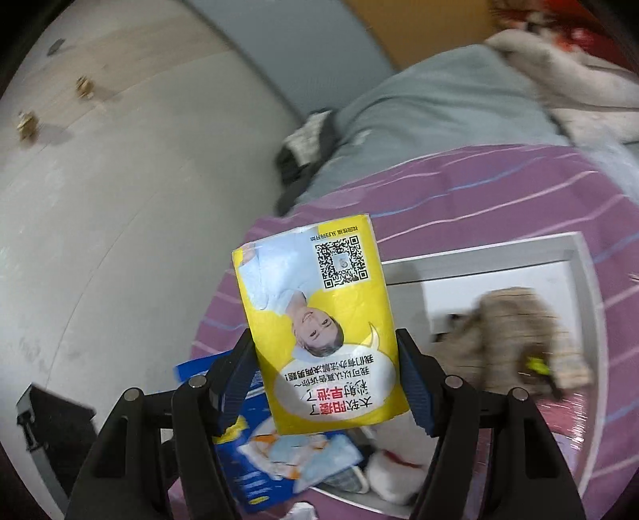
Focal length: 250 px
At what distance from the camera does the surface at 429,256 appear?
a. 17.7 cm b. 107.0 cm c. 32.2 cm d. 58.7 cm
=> a
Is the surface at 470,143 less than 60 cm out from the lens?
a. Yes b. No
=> a
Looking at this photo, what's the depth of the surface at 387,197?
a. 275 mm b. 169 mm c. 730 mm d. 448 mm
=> a
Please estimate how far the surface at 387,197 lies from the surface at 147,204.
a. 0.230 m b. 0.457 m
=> b
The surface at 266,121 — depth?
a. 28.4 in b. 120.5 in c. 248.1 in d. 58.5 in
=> a
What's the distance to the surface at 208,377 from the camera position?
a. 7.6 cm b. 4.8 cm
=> a
